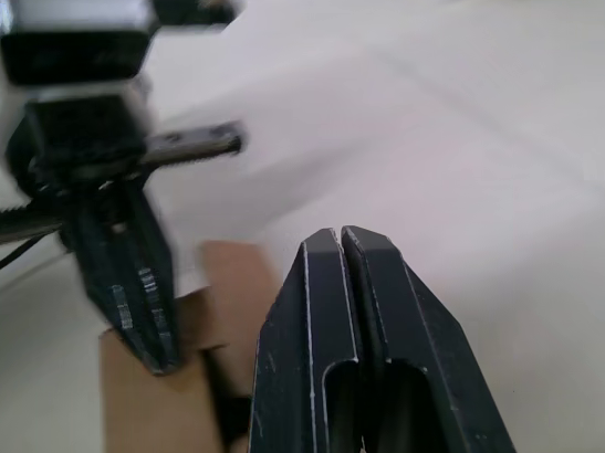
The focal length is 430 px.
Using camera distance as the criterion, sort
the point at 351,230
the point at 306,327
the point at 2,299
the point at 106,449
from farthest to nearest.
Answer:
the point at 2,299, the point at 106,449, the point at 351,230, the point at 306,327

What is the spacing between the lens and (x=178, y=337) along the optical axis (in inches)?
5.38

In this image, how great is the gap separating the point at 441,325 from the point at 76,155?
0.449 ft

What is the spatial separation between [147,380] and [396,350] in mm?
105

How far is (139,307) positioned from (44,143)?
0.223 ft

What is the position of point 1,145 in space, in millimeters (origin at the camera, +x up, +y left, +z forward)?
(31, 116, 165)

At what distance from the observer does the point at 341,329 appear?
0.064 metres

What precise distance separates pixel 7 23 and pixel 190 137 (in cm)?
7.9

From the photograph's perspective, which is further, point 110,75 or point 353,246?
point 110,75

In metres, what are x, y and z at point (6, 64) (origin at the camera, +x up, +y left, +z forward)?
(0.046, 0.084, 0.122)

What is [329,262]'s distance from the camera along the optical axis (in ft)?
0.249

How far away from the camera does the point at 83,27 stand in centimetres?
12.1

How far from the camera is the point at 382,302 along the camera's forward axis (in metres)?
0.068

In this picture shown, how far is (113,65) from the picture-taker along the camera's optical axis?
0.137m

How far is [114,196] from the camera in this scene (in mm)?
160

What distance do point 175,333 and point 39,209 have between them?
0.080 m

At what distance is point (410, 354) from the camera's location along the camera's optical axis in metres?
0.061

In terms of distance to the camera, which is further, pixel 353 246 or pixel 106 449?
pixel 106 449

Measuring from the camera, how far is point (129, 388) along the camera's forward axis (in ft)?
0.453

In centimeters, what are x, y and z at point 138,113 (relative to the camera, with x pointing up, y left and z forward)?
(4.4, 6.4, 16.9)

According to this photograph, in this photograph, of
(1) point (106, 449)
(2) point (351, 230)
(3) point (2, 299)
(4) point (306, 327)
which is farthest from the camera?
(3) point (2, 299)

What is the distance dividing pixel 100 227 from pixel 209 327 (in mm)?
52
